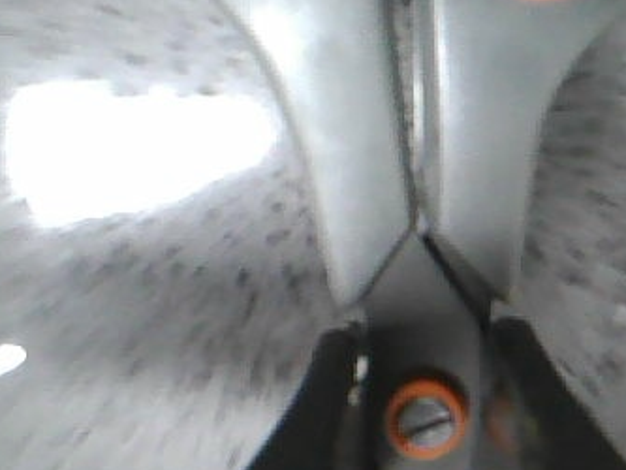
Q: How far off is pixel (581, 113) from pixel (279, 427)?
Options: 16 cm | 59 cm | 9 cm | 31 cm
A: 9 cm
Q: Pixel (252, 224) or pixel (555, 376), which one's closer?
Options: pixel (555, 376) | pixel (252, 224)
A: pixel (555, 376)
Q: distance from camera to pixel (314, 264)?
Options: 16 cm | 8 cm
A: 16 cm
Q: What's the front-to-back distance from pixel (279, 427) to pixel (581, 113), relative to the camera?
Options: 13 cm | 6 cm
A: 6 cm
Q: What's the depth of pixel (128, 228) in this frame?
Options: 27 cm | 16 cm | 78 cm | 46 cm
A: 16 cm
Q: What's the camera depth reading for pixel (25, 108)?
Options: 32 cm | 16 cm
A: 16 cm
Q: Find the distance between pixel (555, 376) and pixel (252, 224).
Options: 4 cm | 8 cm
A: 8 cm
Q: If you measured straight from pixel (25, 108) to pixel (314, 264) with a ruler, what would you get?
Options: 10 cm | 5 cm | 19 cm
A: 5 cm
